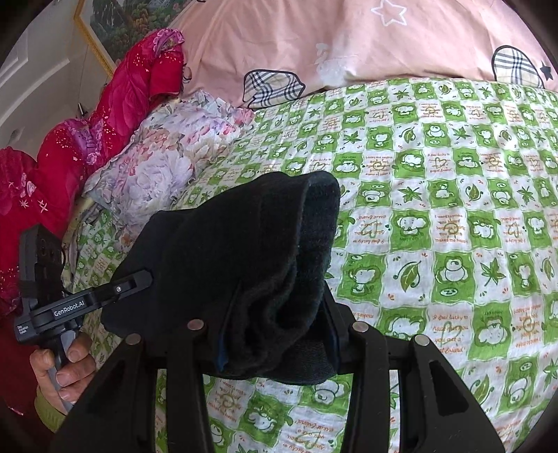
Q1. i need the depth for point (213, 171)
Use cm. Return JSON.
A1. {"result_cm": 41.7}

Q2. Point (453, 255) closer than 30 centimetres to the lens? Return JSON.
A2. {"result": true}

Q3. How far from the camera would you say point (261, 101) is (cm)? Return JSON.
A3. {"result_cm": 44.5}

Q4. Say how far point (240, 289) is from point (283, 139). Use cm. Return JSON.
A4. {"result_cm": 31.9}

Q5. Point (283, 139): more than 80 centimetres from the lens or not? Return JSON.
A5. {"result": false}

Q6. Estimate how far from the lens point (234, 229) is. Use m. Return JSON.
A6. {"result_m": 0.126}

